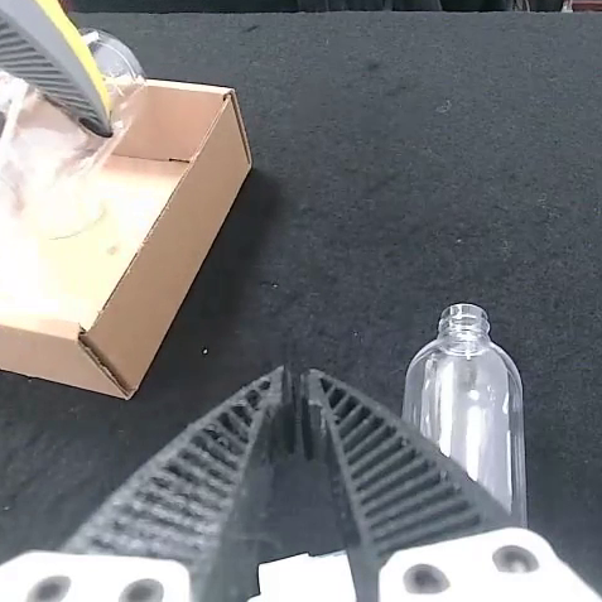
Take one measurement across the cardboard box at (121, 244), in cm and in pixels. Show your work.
Actual span: about 16.0 cm
Endpoints: (34, 377), (225, 88)
Span in pixels = sqrt((225 - 34)^2 + (377 - 88)^2) = 346 px
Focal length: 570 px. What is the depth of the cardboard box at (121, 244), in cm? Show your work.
Depth = focal length * actual span / span in pixels = 570 * 16.0 / 346 = 26.4 cm
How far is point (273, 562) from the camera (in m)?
0.203
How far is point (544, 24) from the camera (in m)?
0.368
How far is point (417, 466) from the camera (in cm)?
10.1
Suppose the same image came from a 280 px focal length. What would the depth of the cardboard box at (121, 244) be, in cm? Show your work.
Depth = focal length * actual span / span in pixels = 280 * 16.0 / 346 = 12.9 cm
